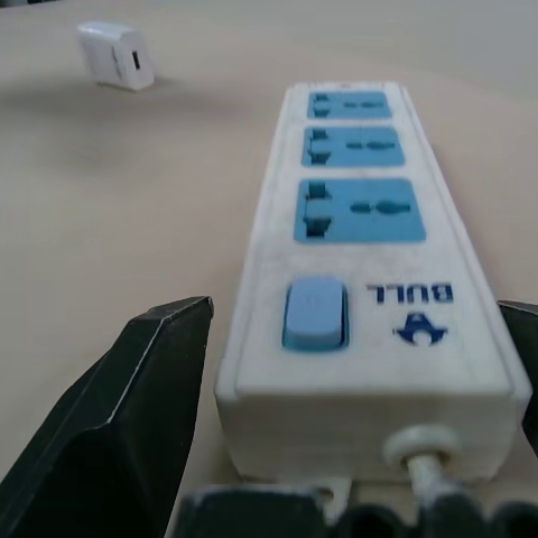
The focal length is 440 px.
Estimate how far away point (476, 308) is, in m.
0.087
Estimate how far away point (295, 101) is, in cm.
18.9
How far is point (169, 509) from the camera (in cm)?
7.4
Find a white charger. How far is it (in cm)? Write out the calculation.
Pixel: (117, 55)
Edges: (105, 22), (128, 89)
Span in pixels = √((128 − 105)² + (89 − 22)²) = 71 px
Physical span ≈ 4.4 cm
Depth = focal length × physical span ÷ span in pixels = 440 × 4.4 ÷ 71 = 27.3 cm
